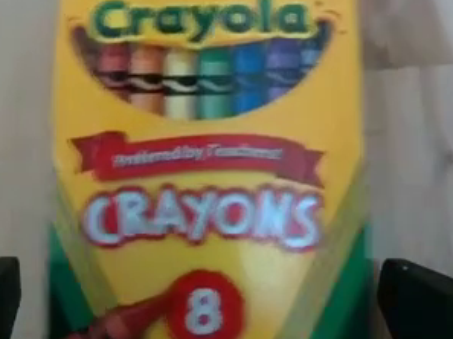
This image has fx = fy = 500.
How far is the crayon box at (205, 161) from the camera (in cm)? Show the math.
Physical size ≈ 6.7 cm
Edge pixels: (54, 161), (362, 161)
Apparent size = 362 - 54 = 308 px
Depth = focal length * physical size / apparent size = 500 * 6.7 / 308 = 10.9 cm
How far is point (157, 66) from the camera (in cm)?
11.2
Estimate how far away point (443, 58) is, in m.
0.120
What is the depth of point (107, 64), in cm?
11.3
